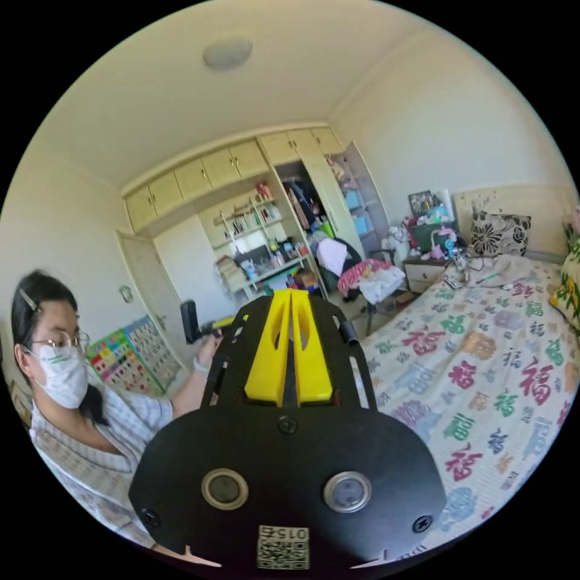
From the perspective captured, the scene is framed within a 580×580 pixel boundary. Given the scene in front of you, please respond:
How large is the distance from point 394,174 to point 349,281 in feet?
5.203

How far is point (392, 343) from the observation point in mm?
725

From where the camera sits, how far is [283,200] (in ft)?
6.589

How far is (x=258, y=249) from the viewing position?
2.299 meters

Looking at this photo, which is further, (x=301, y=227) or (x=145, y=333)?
(x=301, y=227)

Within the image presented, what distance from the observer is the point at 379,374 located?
0.592 metres

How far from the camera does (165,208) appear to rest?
1557mm

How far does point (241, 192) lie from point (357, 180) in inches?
68.83

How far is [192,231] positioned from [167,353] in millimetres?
1681

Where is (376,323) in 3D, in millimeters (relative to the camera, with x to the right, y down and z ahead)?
(867, 293, 1530)

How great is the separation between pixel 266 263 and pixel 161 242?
1.616 metres

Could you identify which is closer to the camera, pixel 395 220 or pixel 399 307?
pixel 399 307

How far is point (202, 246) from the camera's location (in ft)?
7.289

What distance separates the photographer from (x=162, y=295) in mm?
1841

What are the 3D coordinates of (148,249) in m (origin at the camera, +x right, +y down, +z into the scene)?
(-1.920, -0.611, 1.827)

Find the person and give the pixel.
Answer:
(67,386)

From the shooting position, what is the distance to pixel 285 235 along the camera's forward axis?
8.190 feet

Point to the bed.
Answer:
[483, 386]

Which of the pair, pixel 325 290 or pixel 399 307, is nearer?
pixel 399 307
